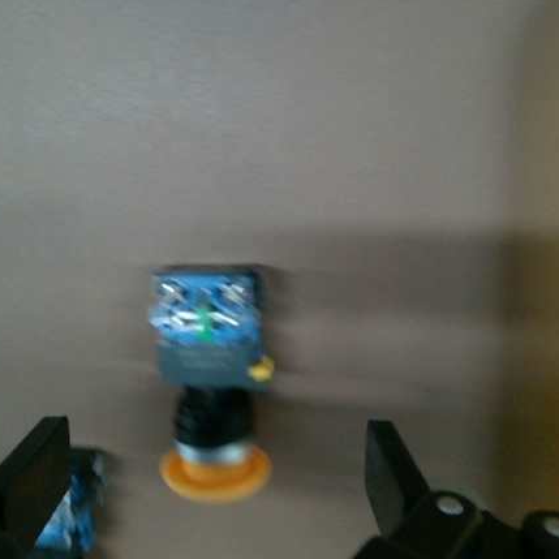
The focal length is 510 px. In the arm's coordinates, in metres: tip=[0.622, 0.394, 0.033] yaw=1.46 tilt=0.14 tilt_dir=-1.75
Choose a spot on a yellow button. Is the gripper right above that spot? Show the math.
Yellow button: pixel (262, 370)
Spot straight below the gripper: (229, 417)
Gap right in the picture ≈ 0.011 m
Gap up in the picture ≈ 0.016 m
Picture right, in the arm's axes = (cos(yaw), sin(yaw)) = (cos(1.46), sin(1.46)) = (0.111, 0.994)
Picture up, in the arm's axes = (-sin(yaw), cos(yaw)) = (-0.994, 0.111)
Move = gap right · picture right + gap up · picture up = 0.011 · (0.111, 0.994) + 0.016 · (-0.994, 0.111) = (-0.015, 0.013) m
New position = tip + move = (0.622, 0.394) + (-0.015, 0.013) = (0.607, 0.407) m
Length of the move = √((-0.015)² + 0.013²) = 0.01985 m
Lined up (within 0.02 m)? 0.01985 < 0.02, so yes
